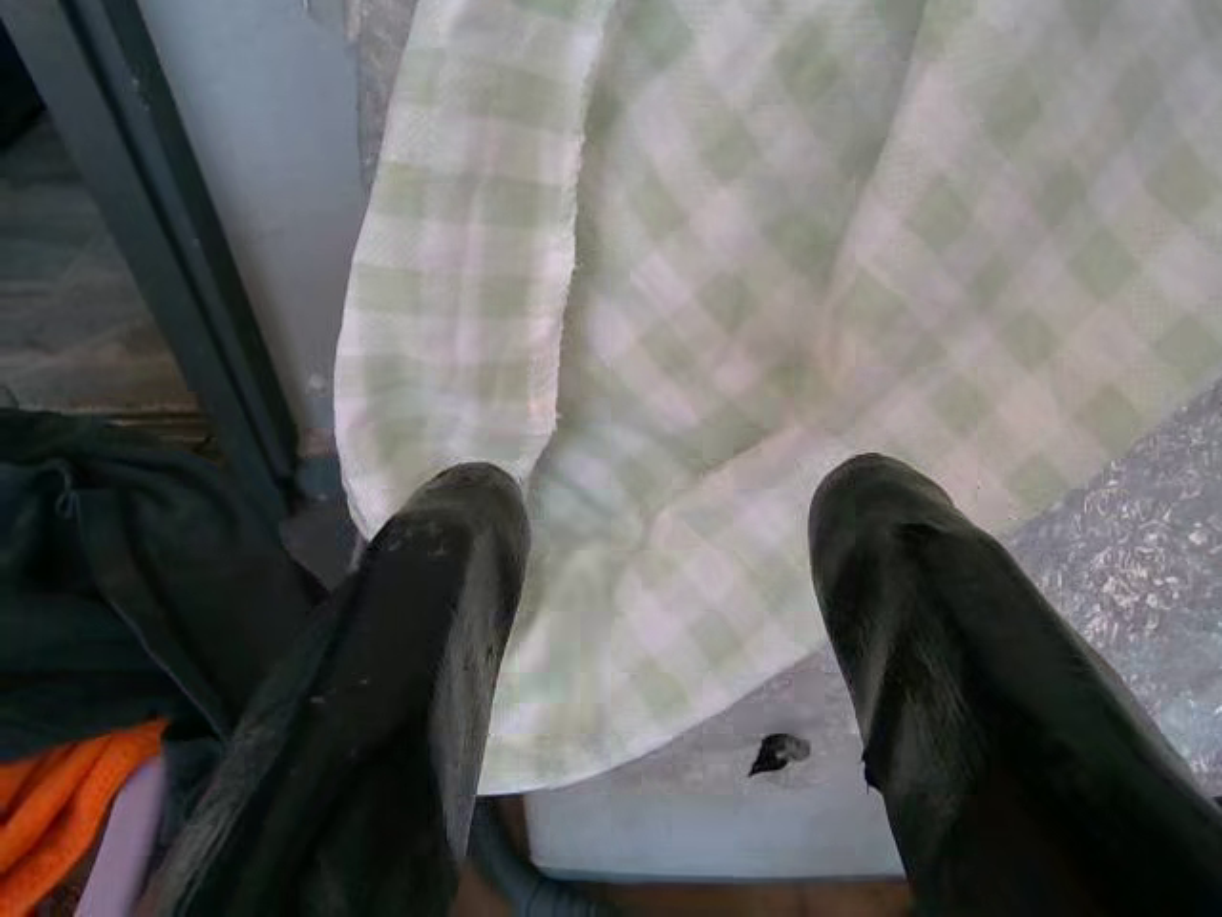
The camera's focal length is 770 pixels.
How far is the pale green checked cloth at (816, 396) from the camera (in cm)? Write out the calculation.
True span ≈ 19.0 cm
Opposite edges: (337, 396), (1186, 396)
Span in pixels = 1186 − 337 = 849 px
Depth = focal length × true span ÷ span in pixels = 770 × 19.0 ÷ 849 = 17.2 cm
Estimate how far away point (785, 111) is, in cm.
16.2
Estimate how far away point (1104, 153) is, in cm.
16.0
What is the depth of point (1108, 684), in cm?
6.1
